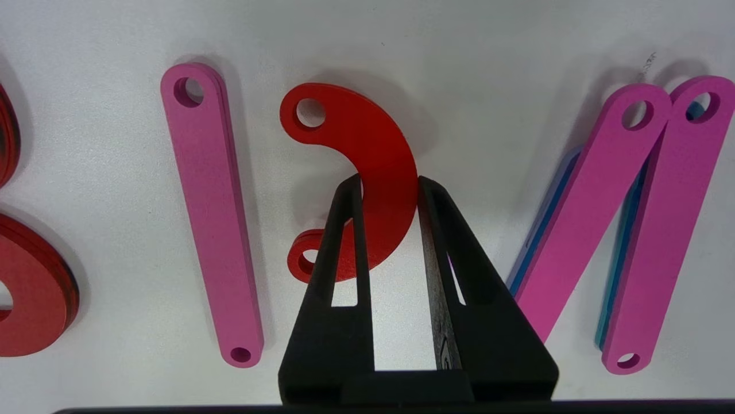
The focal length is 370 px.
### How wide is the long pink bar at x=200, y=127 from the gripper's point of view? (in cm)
2.0cm.

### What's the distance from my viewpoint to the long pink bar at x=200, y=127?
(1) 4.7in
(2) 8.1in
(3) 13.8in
1

